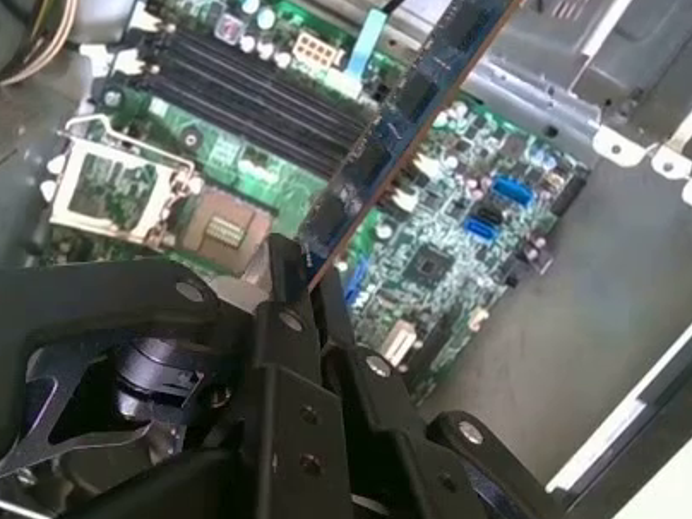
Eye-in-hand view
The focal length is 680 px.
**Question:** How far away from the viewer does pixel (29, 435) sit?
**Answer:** Around 8.6 cm.

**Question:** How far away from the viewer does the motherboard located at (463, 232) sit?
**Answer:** Around 38.1 cm.

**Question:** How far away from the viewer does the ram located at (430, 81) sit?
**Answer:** Around 14.5 cm.

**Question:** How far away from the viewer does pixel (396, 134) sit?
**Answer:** Around 14.6 cm.

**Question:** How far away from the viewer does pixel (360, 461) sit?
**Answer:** Around 10.1 cm.

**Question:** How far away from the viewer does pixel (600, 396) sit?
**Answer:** Around 29.8 cm.

